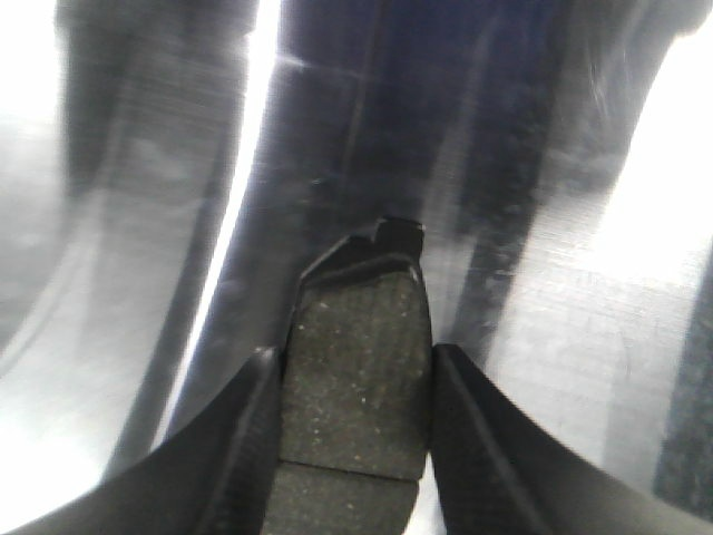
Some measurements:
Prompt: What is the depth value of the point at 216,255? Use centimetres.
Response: 25.9

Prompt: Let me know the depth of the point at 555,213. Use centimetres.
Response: 22.9

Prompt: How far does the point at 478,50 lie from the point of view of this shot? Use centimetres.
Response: 25.1

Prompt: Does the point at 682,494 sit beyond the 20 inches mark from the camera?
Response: no

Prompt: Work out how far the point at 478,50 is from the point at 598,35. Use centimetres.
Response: 5.0

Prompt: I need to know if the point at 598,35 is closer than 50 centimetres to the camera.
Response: yes

